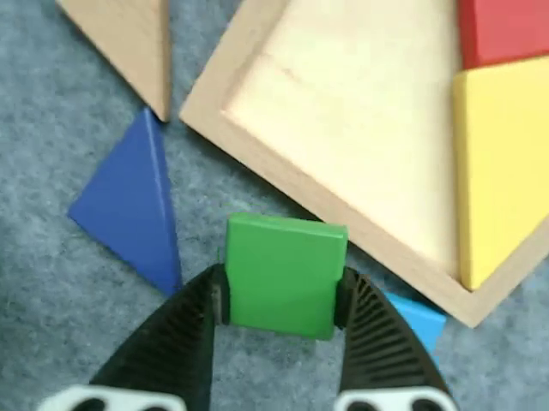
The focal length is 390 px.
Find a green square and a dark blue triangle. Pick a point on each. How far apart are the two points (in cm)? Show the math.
Green square: at (285, 274), depth ≈ 11.5 cm
Dark blue triangle: at (129, 201), depth ≈ 12.6 cm
Gap in the image plane ≈ 5.5 cm
Depth gap = 12.6 − 11.5 = 1.1 cm
Total distance = √(gap in the image plane² + depth gap²) = √(5.5² + 1.1²) = 5.6 cm
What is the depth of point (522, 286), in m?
0.136
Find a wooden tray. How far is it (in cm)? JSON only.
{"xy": [343, 103], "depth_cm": 12.1}
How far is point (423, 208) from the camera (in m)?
0.127
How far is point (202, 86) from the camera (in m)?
0.116
